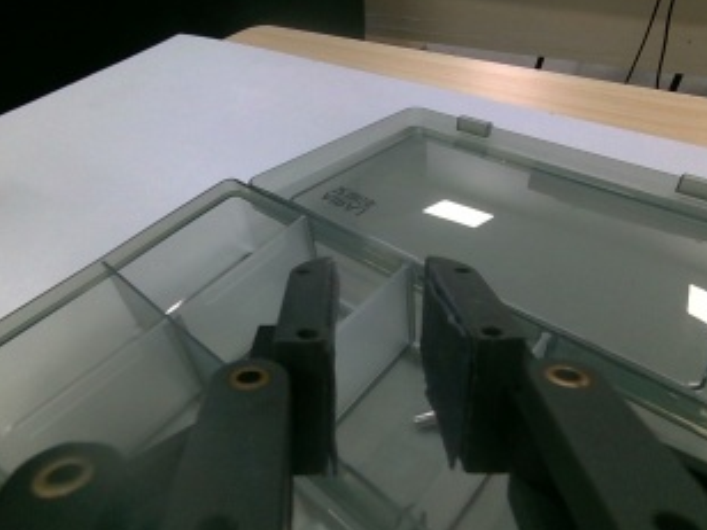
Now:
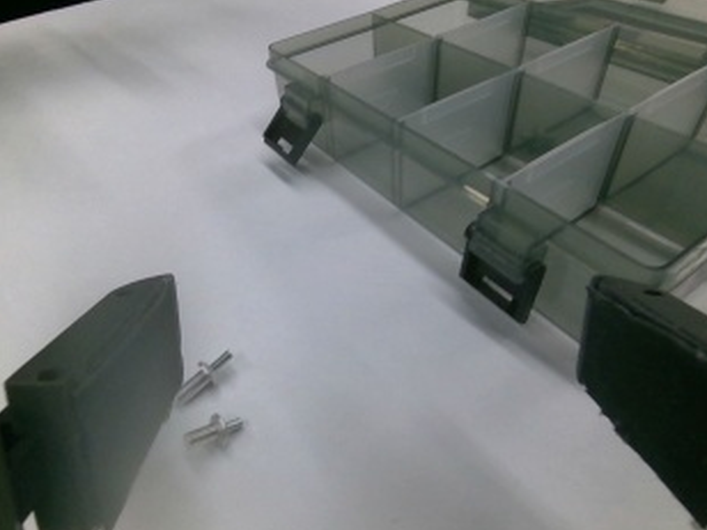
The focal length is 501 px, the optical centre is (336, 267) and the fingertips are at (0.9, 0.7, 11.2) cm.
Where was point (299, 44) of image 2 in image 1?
out of view
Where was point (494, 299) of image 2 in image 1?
out of view
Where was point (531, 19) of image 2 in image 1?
[317, 242]
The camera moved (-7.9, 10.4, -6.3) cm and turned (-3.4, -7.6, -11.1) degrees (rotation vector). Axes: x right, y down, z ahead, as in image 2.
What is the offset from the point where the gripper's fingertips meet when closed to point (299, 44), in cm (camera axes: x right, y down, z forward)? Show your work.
In image 1: out of view, so can't triangulate
Estimated depth ≈ 24.1 cm
Right of the camera = (x − centre x) × depth / focal length = (299 − 336) × 24.1 / 501 = -1.8 cm
Down from the camera = (y − centre y) × depth / focal length = (44 − 267) × 24.1 / 501 = -10.7 cm
Offset = (right, down, depth) − fingertips = (-1.8, -10.7, 24.1) − (0.9, 0.7, 11.2) = (-2.7, -11.4, 12.9) cm
Is that point where the fingertips would close? no
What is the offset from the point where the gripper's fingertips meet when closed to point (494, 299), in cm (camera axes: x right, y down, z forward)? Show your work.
In image 1: out of view, so can't triangulate
Estimated depth ≈ 16.0 cm
Right of the camera = (x − centre x) × depth / focal length = (494 − 336) × 16.0 / 501 = 5.0 cm
Down from the camera = (y − centre y) × depth / focal length = (299 − 267) × 16.0 / 501 = 1.0 cm
Offset = (right, down, depth) − fingertips = (5.0, 1.0, 16.0) − (0.9, 0.7, 11.2) = (4.1, 0.3, 4.8) cm
Is that point where the fingertips would close? no
